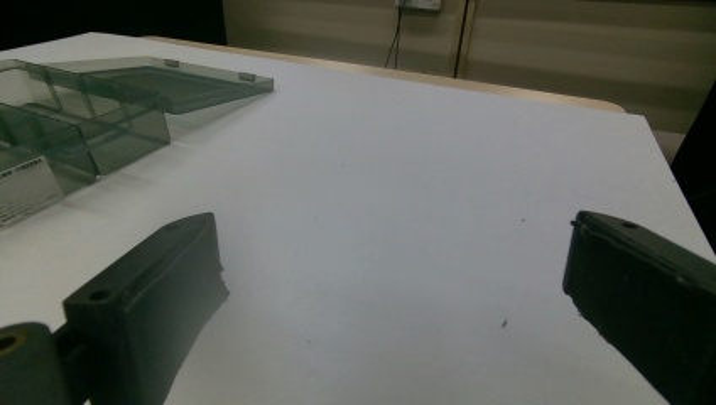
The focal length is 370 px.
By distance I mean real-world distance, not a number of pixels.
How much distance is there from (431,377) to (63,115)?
15.07 inches

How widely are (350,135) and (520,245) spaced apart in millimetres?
165

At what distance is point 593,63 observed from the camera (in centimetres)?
127.0

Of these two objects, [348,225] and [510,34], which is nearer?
[348,225]

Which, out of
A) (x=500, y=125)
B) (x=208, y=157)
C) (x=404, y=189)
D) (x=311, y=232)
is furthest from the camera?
(x=500, y=125)

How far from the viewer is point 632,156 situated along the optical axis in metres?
0.289

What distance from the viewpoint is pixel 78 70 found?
17.45 inches

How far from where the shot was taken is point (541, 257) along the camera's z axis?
0.197 meters

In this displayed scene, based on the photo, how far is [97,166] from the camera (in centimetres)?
24.5

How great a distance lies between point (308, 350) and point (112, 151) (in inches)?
8.00

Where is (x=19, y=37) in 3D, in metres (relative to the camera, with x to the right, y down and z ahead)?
(-0.698, -0.339, 0.756)

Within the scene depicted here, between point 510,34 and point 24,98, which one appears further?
point 510,34

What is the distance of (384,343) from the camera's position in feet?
0.508

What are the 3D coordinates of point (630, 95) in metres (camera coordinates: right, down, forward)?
(0.956, -0.374, 1.274)

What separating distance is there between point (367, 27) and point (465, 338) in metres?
1.565

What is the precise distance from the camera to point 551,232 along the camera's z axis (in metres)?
0.214

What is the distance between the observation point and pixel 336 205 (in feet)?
0.761

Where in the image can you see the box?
[76, 118]
